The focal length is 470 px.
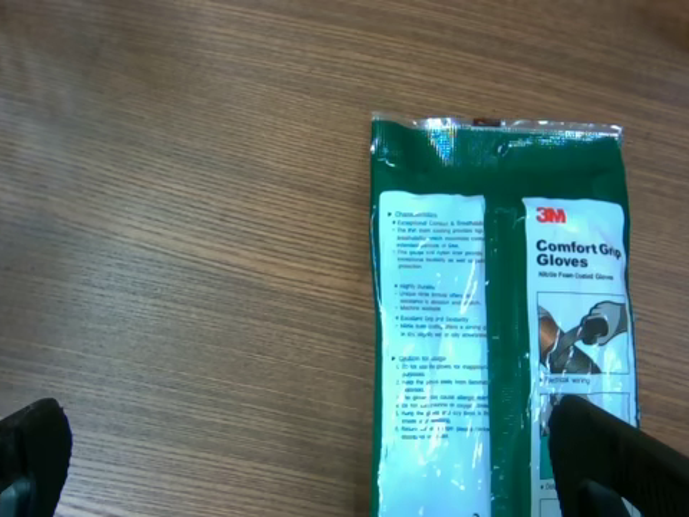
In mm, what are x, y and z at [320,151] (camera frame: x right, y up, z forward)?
(-13, 56, 243)

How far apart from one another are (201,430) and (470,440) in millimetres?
126

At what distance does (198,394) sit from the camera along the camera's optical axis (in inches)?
8.68

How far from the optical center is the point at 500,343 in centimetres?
22.5

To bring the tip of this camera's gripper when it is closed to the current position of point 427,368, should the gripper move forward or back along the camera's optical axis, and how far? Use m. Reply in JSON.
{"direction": "forward", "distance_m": 0.126}

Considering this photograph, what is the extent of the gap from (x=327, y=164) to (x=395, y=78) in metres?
0.061

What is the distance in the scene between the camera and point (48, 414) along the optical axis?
0.256 ft

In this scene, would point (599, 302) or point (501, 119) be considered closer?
point (599, 302)

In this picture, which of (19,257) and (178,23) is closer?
(19,257)

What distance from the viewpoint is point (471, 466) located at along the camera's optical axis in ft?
0.706

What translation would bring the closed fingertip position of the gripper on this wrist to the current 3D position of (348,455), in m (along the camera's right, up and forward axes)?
(0.009, -0.062, 0.131)

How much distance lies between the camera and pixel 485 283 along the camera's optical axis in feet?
0.751

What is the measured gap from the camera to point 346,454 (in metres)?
0.225

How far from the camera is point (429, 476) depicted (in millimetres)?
213

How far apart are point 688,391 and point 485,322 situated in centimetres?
11.9

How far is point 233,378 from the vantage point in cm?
22.3

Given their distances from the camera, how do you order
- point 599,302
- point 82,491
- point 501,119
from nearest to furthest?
1. point 82,491
2. point 599,302
3. point 501,119

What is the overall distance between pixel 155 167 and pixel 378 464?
0.592 ft

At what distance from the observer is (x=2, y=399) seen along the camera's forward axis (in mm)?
209

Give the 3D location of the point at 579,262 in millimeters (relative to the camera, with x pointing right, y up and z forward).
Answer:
(115, -2, 236)

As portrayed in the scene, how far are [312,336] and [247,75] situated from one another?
0.462 feet

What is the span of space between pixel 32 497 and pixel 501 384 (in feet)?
0.642

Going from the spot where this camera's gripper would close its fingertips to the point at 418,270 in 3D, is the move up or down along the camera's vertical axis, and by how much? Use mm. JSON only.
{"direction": "up", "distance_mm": 28}

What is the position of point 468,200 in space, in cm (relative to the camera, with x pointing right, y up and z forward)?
(6.2, 2.9, 23.8)

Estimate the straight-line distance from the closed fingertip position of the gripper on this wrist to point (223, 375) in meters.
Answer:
0.140

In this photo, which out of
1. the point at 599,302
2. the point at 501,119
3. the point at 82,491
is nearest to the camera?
the point at 82,491
